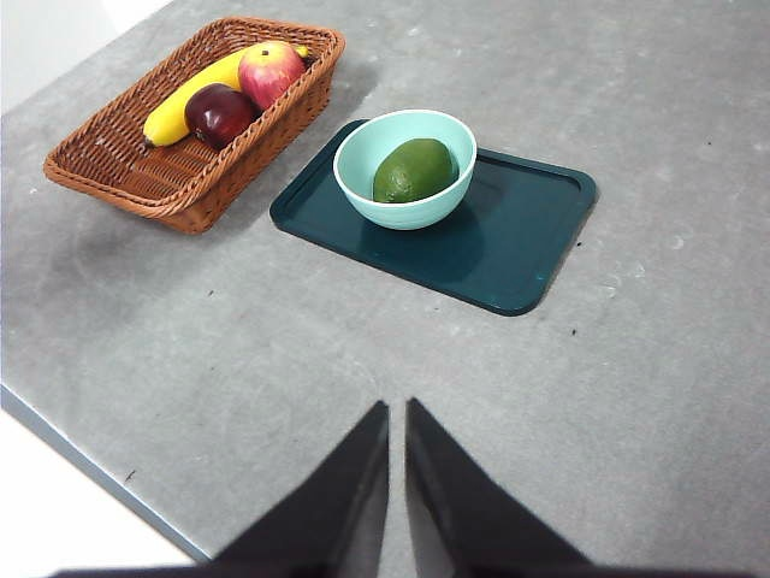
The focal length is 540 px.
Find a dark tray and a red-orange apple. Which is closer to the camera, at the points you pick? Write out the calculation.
Dark tray: pixel (517, 228), depth ≈ 46.0 cm
Red-orange apple: pixel (271, 71), depth ≈ 54.5 cm
Depths: 46.0 < 54.5
Closer to the camera: dark tray
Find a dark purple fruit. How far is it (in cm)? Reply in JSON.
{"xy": [215, 112], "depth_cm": 53.2}
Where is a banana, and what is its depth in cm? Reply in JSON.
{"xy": [182, 102], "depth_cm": 57.0}
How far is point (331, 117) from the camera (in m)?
0.603
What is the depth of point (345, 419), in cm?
38.1
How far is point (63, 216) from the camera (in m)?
0.569
